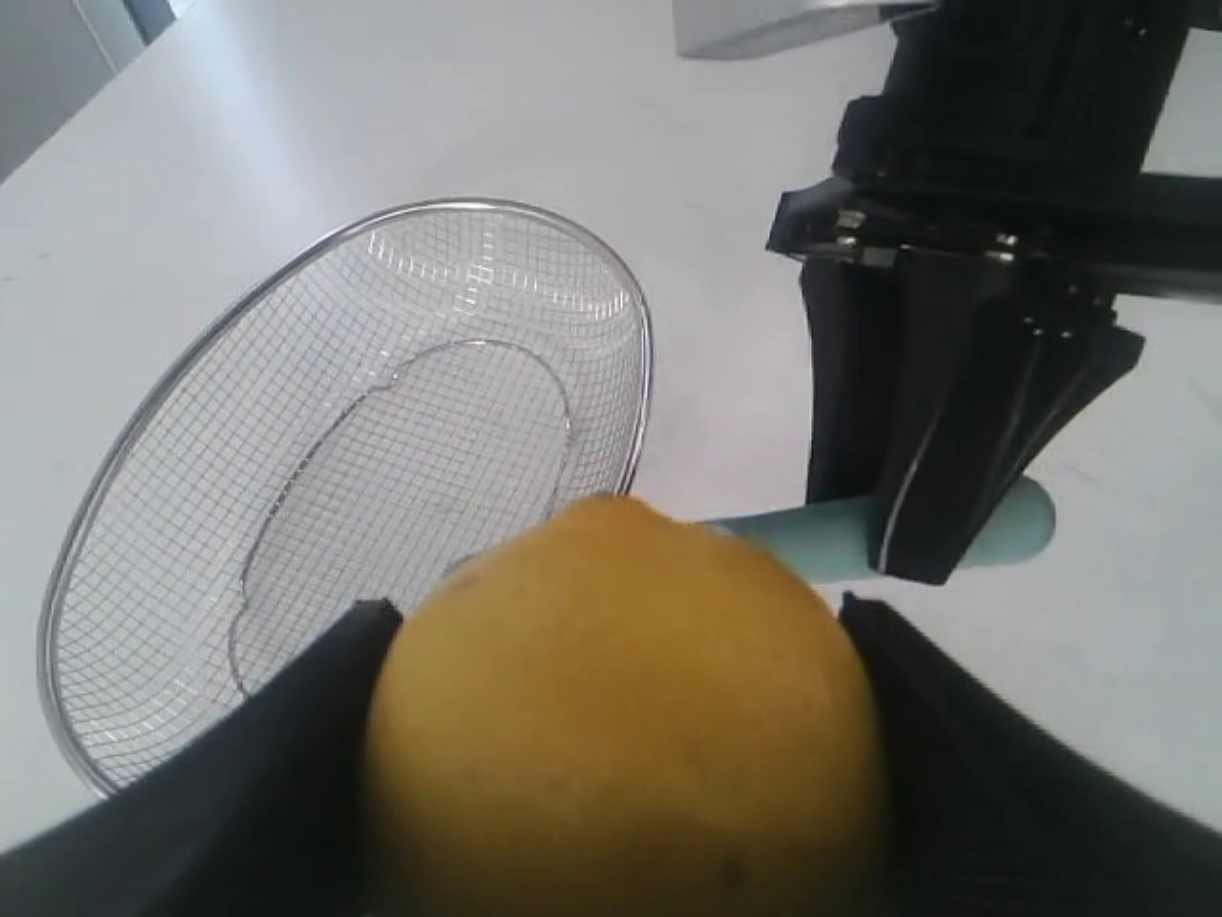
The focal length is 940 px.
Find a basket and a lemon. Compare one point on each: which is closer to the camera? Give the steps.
Basket: at (117, 516), depth ~ 39.7 cm
Lemon: at (621, 719), depth ~ 8.2 cm
Comparison: 8.2 < 39.7
Closer: lemon
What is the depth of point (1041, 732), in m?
0.08
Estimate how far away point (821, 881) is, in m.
0.08
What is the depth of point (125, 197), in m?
0.58
